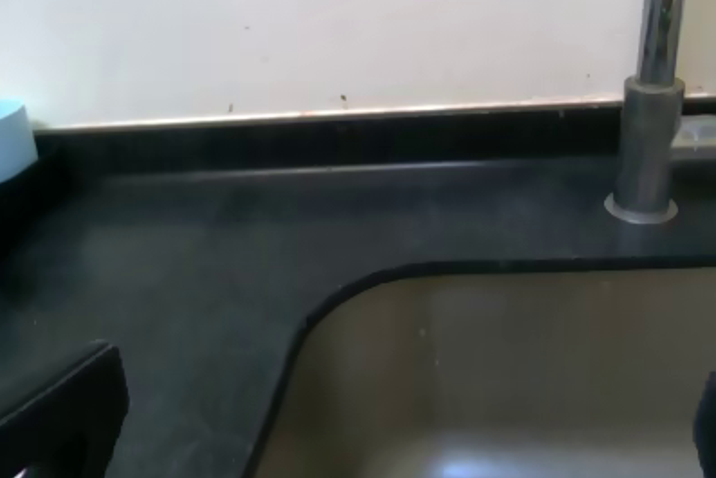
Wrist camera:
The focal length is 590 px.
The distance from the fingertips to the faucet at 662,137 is 13.2in.
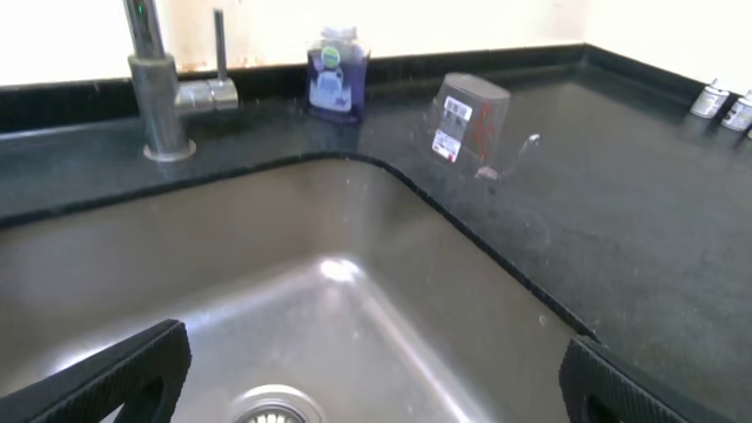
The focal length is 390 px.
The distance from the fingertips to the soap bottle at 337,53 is 17.7in.
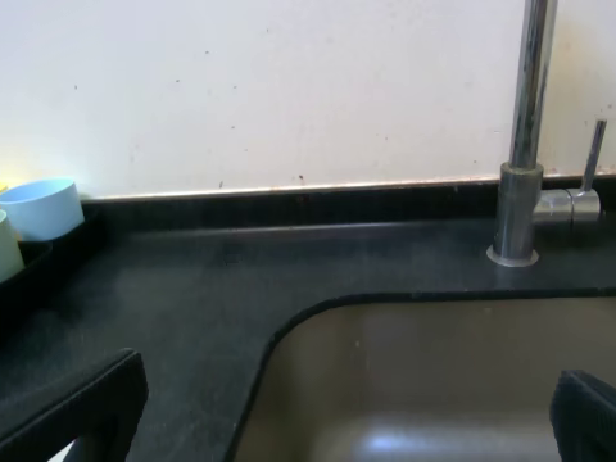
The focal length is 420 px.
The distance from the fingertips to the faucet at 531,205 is 13.3in.
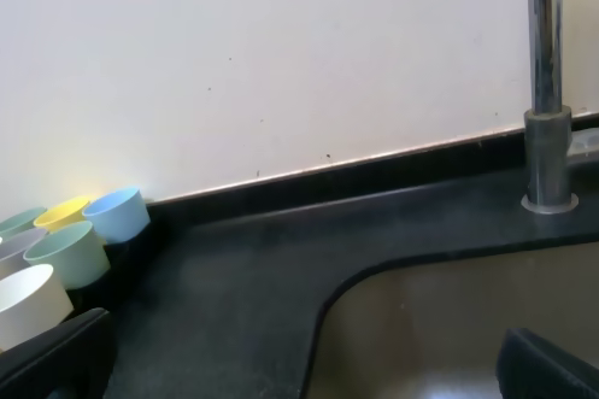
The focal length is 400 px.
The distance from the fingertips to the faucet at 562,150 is 13.8in.
